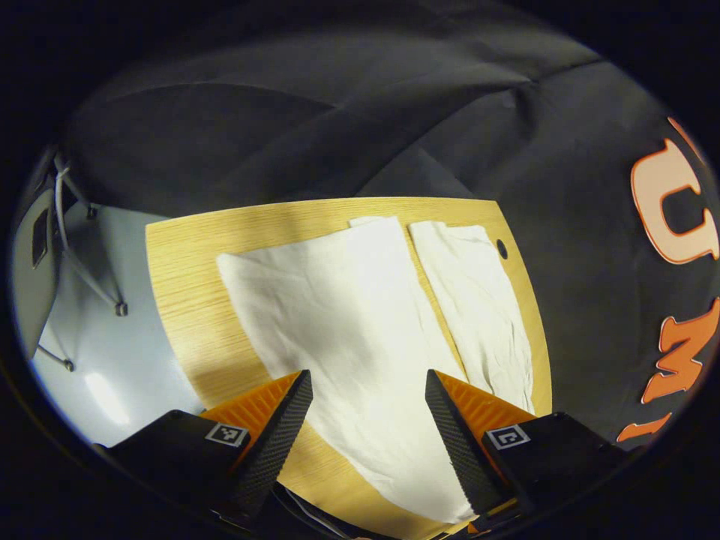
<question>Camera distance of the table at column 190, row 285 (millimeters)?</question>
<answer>Around 166 mm</answer>
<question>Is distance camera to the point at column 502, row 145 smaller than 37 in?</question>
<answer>Yes</answer>
